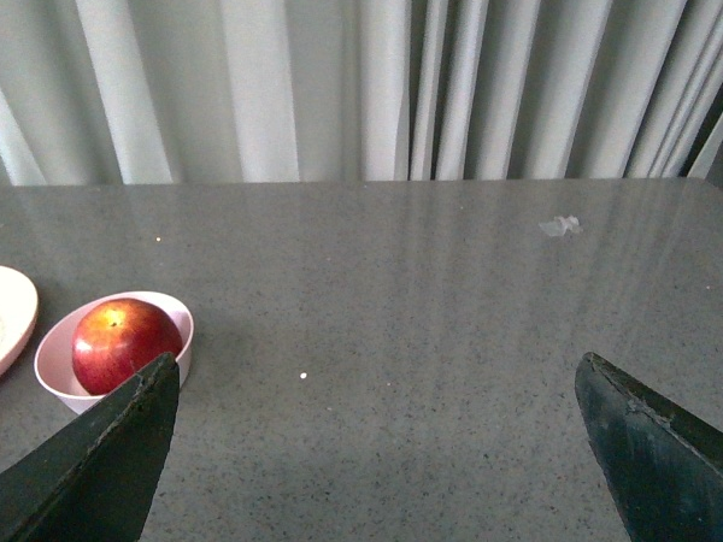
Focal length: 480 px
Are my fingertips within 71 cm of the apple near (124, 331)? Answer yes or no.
Yes.
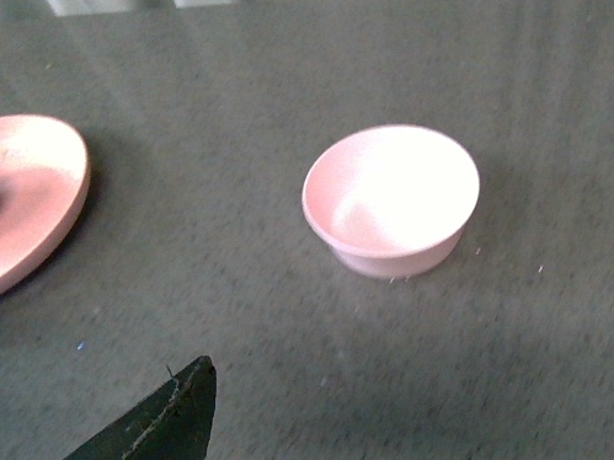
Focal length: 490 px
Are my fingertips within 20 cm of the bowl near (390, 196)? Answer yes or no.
No.
